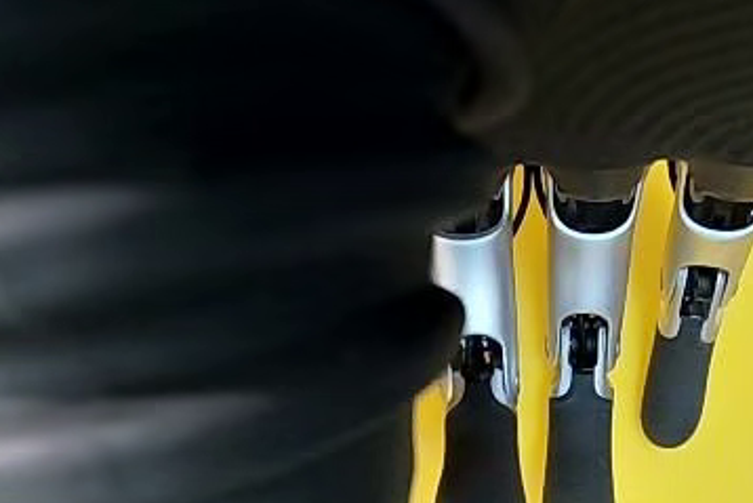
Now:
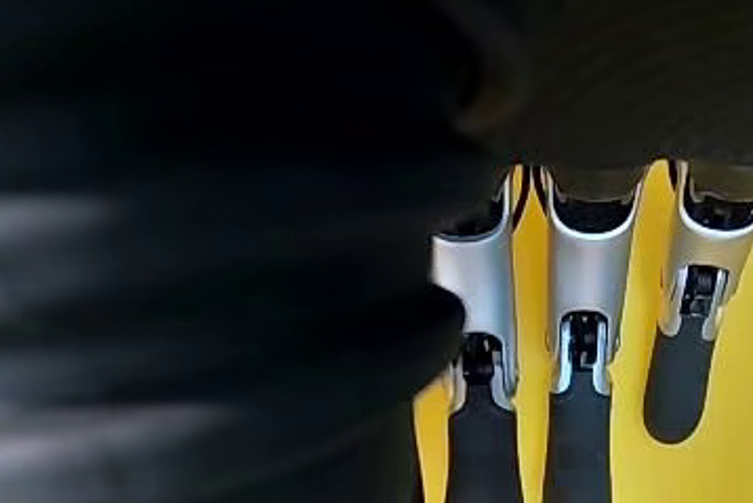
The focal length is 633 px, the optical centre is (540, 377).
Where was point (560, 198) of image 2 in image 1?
on the gripper
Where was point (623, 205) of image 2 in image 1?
on the gripper
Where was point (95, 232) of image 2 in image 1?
on the gripper
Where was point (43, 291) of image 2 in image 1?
on the gripper
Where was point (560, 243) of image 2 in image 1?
on the gripper
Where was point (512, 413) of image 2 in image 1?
on the gripper
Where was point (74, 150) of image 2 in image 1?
on the gripper
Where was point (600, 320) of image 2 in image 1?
on the gripper
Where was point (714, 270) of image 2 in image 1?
on the gripper
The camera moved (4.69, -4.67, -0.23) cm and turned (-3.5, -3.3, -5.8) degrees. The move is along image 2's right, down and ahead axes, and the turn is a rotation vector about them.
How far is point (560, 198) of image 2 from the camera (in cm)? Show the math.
Same point in image 1: it moves with the camera, so can't triangulate
Depth by eye ≈ 10.7 cm
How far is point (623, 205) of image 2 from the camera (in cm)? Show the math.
Same point in image 1: it moves with the camera, so can't triangulate
Depth by eye ≈ 10.9 cm
